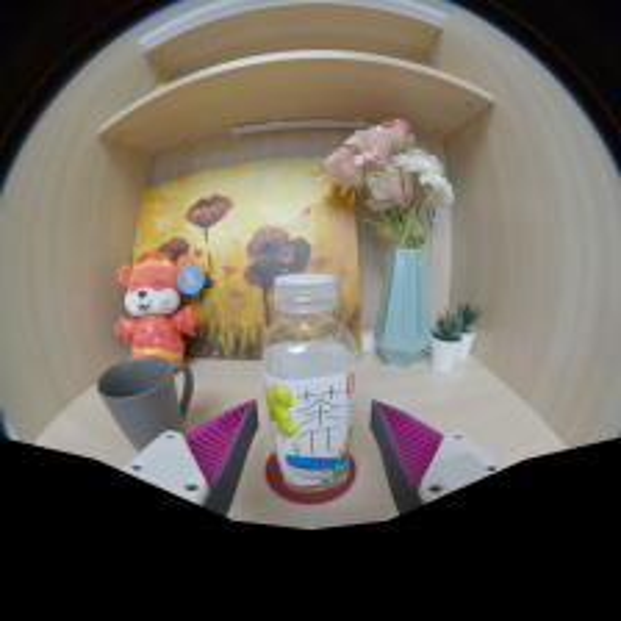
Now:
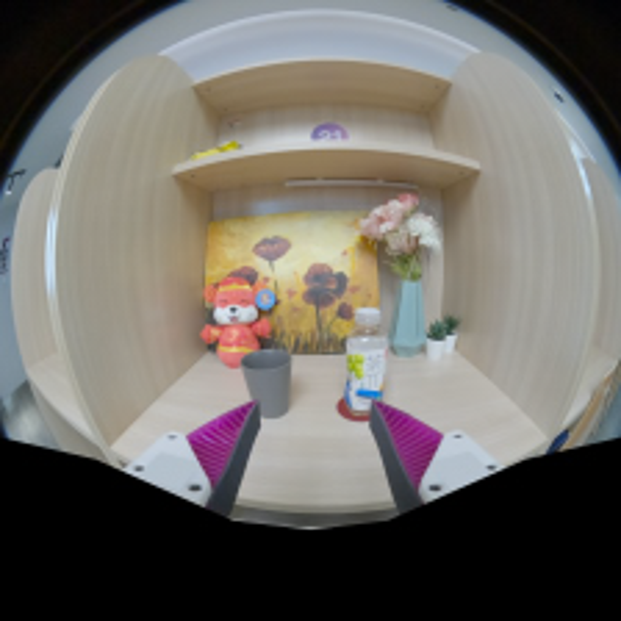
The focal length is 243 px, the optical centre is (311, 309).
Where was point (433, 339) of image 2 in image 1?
[442, 340]
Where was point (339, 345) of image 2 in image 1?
hidden
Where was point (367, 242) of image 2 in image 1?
[340, 193]
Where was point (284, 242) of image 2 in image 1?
[224, 202]
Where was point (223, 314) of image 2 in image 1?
[131, 301]
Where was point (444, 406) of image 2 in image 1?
hidden
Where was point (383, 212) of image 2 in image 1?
[360, 139]
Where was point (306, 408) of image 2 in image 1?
hidden
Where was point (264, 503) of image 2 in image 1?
out of view
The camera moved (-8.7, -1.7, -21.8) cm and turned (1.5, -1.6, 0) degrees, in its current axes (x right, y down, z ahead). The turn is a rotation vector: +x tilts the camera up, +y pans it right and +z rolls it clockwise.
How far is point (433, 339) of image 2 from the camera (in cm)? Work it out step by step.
In image 1: (442, 340)
Lens distortion: too large to triangulate
Depth ≈ 59.2 cm
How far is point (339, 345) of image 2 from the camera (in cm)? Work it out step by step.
In image 1: hidden, so can't triangulate
Depth ≈ 65.2 cm
